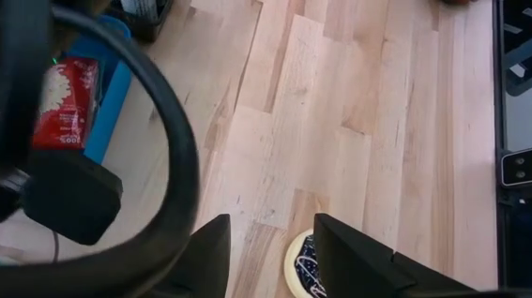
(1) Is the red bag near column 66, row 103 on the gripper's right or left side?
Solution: Left
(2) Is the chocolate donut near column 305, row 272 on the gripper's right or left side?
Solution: Right
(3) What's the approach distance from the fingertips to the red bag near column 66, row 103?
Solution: 0.195m
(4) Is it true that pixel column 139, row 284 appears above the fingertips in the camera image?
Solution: No
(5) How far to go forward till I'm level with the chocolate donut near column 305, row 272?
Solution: 0.146m
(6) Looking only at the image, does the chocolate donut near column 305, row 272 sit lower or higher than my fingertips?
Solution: Lower
